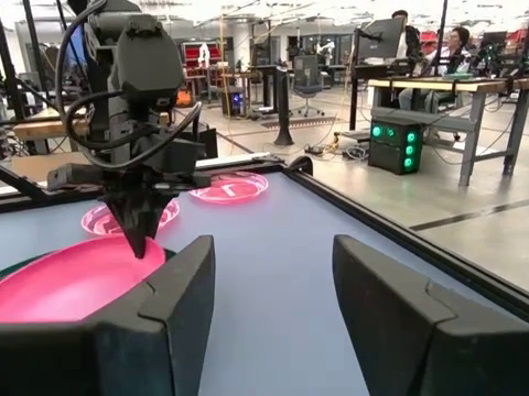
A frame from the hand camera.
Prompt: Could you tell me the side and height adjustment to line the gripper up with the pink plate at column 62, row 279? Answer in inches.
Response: 8.1 inches to the left and 6.6 inches down

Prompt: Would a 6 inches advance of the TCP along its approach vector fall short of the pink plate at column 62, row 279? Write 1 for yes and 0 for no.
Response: 1

